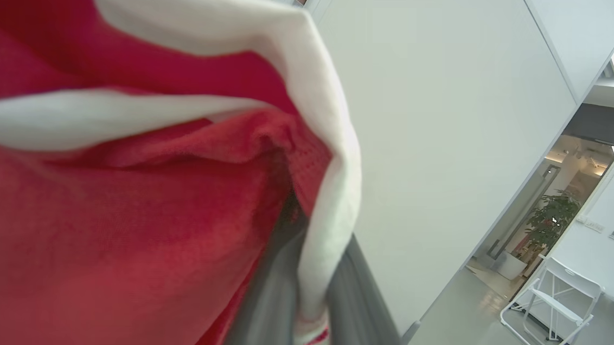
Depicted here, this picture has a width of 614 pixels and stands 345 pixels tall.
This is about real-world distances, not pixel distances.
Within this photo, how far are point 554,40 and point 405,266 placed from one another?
2.652 feet

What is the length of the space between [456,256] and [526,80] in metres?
0.630

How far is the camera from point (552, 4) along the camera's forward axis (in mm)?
672

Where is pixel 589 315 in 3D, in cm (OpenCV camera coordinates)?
(207.7, 105.6, 187.3)

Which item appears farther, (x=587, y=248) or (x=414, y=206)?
(x=587, y=248)

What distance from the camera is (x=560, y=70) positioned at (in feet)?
2.649

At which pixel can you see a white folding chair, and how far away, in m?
[564,303], 1.932 m

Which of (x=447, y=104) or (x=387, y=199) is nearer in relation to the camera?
(x=447, y=104)

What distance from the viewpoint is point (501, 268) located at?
3251 millimetres

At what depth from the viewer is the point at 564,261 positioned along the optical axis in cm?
203.9

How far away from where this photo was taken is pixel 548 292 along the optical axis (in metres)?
2.020

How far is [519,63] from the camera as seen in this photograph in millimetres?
723

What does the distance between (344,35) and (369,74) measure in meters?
0.099

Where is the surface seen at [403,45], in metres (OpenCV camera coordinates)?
(0.204, -0.270, 0.558)

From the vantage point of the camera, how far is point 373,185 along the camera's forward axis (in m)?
0.704

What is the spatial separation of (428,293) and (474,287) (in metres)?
2.075

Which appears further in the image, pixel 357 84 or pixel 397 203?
pixel 397 203

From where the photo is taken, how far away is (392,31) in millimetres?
535
